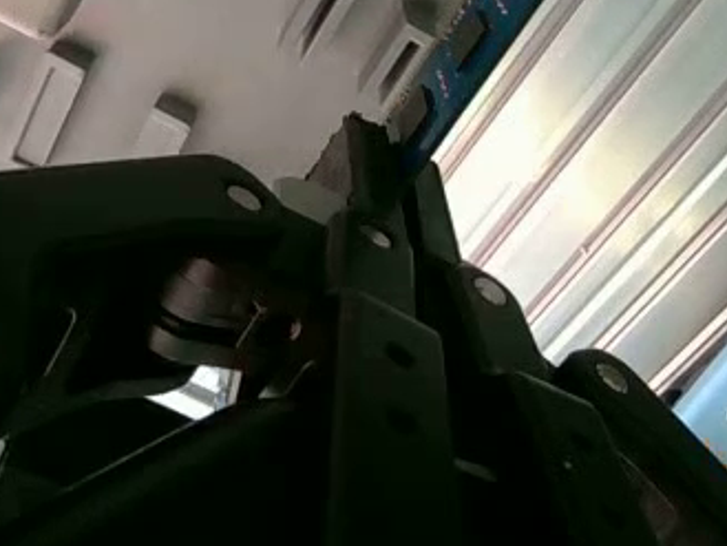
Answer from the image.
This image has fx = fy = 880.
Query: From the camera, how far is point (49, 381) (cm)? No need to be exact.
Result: 10
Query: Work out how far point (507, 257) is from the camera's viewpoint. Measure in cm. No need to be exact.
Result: 41
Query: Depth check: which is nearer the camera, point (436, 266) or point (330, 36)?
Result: point (436, 266)
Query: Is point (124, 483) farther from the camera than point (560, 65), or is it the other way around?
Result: point (560, 65)
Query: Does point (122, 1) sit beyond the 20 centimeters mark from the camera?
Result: yep
